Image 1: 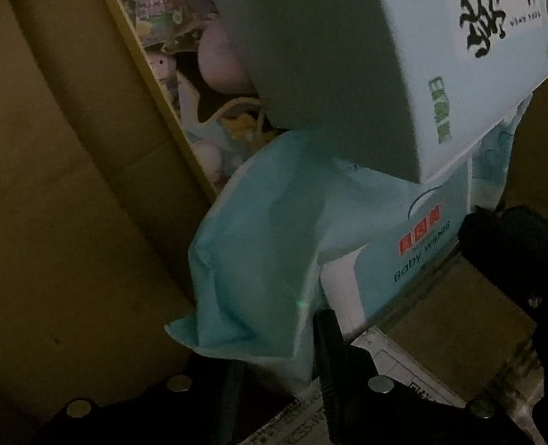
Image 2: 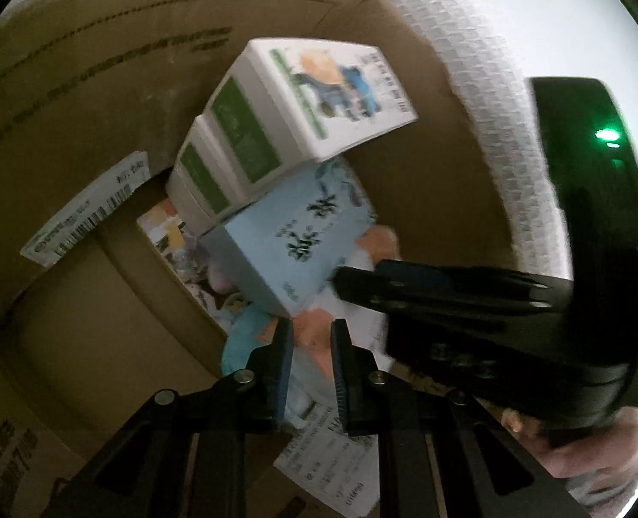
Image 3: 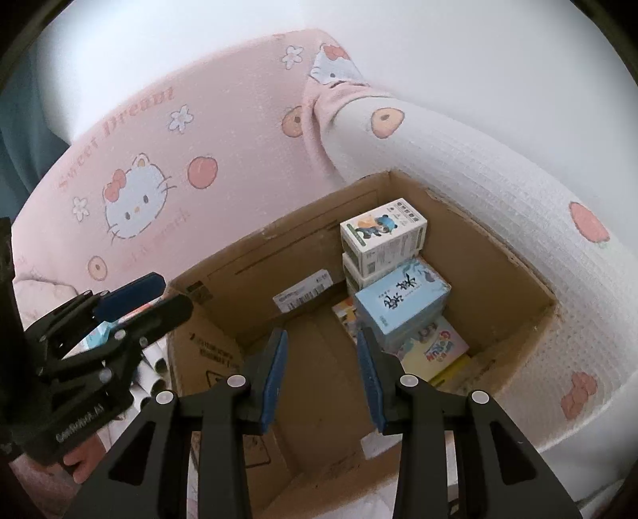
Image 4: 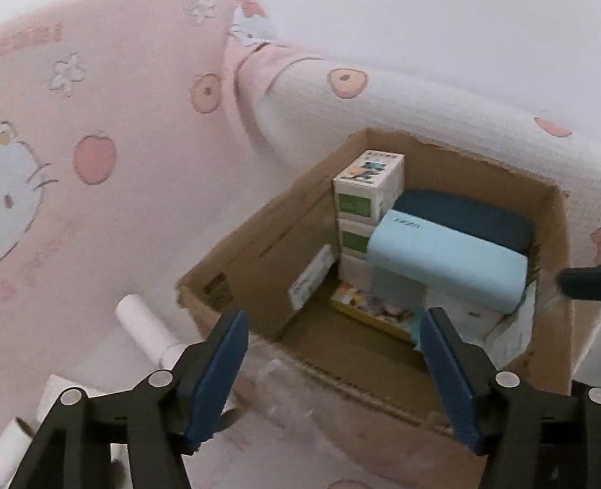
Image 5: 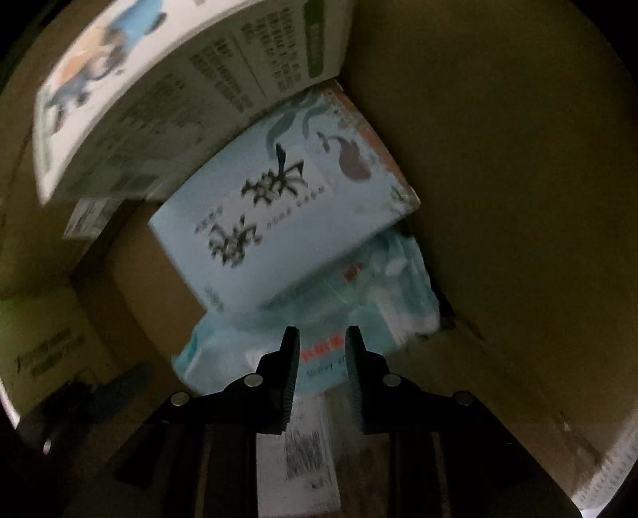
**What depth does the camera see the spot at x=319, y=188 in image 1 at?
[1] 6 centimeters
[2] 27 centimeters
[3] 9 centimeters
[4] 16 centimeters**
3

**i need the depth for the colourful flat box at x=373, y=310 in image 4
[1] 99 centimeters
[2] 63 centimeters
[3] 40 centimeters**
3

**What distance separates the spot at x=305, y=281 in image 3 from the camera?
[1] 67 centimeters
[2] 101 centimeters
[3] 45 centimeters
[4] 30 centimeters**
4

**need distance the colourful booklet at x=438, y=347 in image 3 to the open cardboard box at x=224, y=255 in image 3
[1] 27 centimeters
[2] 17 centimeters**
1

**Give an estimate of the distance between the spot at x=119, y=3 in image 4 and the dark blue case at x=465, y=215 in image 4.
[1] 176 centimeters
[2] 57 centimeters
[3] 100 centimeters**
2

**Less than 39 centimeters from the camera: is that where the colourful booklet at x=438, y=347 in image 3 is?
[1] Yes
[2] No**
1

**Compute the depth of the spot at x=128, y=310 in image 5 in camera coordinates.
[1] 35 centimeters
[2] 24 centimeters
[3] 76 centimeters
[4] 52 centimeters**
2

